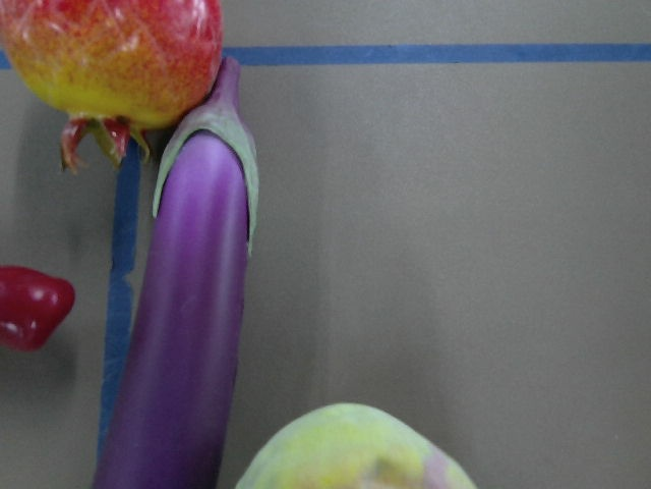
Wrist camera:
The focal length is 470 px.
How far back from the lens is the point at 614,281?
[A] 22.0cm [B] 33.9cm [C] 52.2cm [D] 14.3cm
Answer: [A]
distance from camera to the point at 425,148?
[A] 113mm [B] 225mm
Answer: [B]
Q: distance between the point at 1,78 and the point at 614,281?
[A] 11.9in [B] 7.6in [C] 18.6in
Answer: [A]
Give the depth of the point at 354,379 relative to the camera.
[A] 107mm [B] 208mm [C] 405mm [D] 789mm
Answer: [B]
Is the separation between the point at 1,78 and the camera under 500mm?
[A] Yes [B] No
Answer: [A]
